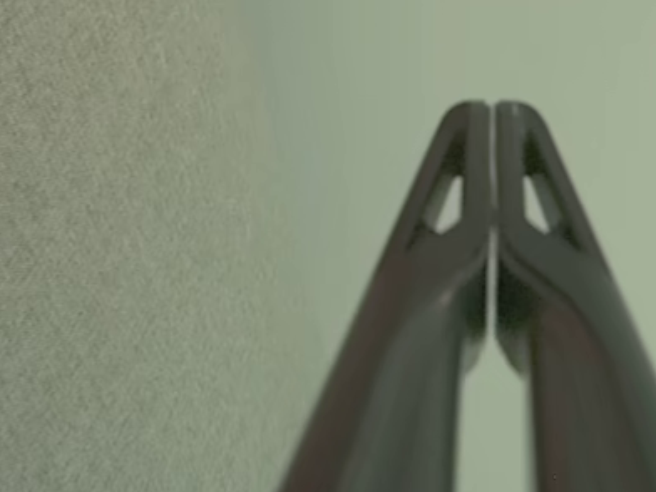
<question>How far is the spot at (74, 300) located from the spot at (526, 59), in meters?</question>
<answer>0.570</answer>
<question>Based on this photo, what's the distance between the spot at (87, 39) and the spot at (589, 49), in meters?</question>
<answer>0.564</answer>
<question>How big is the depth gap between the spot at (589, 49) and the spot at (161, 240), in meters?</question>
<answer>0.389</answer>
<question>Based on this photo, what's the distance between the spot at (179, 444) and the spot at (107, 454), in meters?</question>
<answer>0.056</answer>
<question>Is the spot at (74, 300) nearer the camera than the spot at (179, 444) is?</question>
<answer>yes</answer>
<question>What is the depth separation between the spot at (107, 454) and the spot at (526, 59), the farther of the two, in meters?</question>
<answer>0.441</answer>
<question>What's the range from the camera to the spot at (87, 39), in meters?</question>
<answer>0.277</answer>
